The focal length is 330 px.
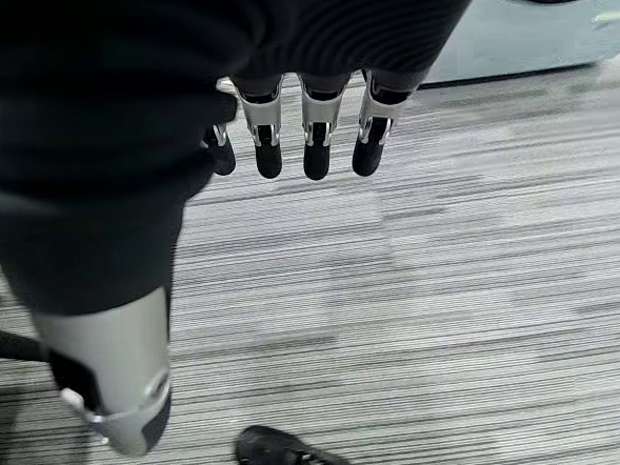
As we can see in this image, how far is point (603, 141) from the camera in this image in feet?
2.45

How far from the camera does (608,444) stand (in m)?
0.48

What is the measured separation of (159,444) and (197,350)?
144mm

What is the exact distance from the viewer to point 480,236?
0.65m

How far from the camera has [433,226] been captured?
0.66 metres

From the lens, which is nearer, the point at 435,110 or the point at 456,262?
the point at 456,262

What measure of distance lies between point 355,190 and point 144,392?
0.66 m

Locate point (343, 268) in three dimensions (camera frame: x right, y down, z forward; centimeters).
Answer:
(6.3, 6.9, 62.2)

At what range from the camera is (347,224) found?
668 mm

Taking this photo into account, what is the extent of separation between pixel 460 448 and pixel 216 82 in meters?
0.59

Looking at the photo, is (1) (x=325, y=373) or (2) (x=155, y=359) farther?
(1) (x=325, y=373)

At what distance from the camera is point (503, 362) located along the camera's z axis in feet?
1.76

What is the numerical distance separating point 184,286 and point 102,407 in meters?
0.58

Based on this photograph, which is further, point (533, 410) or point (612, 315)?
point (612, 315)

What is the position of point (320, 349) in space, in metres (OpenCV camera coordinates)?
(0.017, 0.198, 0.554)

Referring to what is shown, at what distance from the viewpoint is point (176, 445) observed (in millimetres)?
492

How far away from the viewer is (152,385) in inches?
3.09

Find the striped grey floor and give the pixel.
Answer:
(442,321)
